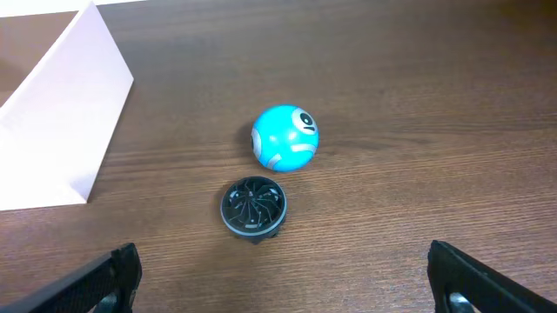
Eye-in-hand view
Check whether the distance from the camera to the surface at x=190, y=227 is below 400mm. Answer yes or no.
yes

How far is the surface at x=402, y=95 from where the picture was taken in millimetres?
334mm

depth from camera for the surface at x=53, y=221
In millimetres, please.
251mm

